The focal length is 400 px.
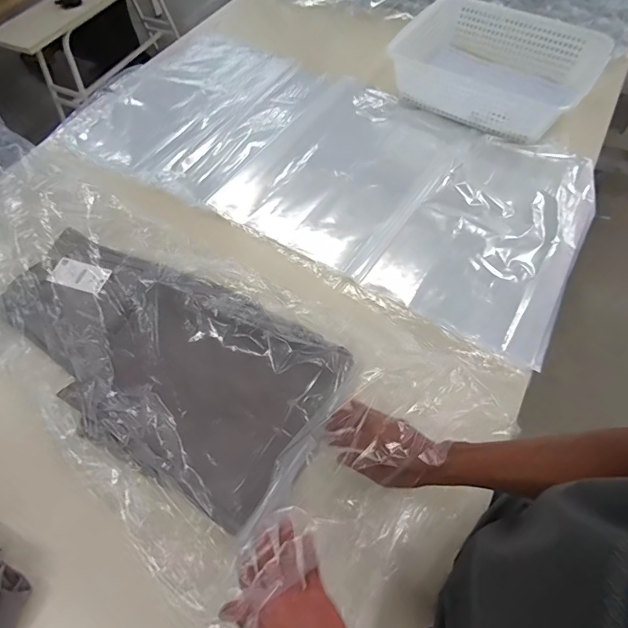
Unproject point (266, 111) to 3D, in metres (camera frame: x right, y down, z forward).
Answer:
(-0.119, -0.506, 1.009)

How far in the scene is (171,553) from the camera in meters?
0.539

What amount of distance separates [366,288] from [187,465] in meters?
0.413

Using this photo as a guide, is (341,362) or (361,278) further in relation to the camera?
(361,278)

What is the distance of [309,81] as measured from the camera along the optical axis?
41.07 inches

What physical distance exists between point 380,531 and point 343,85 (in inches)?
39.69

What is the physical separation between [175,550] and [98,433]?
19.9 centimetres

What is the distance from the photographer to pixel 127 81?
41.95 inches

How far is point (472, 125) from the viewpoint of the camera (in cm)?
95.0

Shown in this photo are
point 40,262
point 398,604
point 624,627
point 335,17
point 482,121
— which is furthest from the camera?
point 335,17

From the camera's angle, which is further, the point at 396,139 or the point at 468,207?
the point at 396,139

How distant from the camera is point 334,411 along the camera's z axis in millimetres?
586

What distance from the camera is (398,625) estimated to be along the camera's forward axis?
48.6 centimetres

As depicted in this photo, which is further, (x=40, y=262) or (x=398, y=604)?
(x=40, y=262)

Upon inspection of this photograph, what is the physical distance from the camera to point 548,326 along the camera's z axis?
0.699 metres

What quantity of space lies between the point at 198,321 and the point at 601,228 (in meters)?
1.897

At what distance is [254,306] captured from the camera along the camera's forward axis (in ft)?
2.318

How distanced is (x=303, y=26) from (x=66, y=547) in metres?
1.545

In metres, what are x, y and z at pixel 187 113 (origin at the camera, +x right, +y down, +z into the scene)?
(-0.321, -0.510, 1.024)

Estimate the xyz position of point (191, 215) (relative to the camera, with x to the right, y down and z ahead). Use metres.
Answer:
(-0.247, -0.200, 0.817)

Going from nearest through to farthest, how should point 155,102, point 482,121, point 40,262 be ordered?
point 40,262, point 482,121, point 155,102

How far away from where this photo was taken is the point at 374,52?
50.36 inches

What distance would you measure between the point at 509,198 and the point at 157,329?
2.469ft
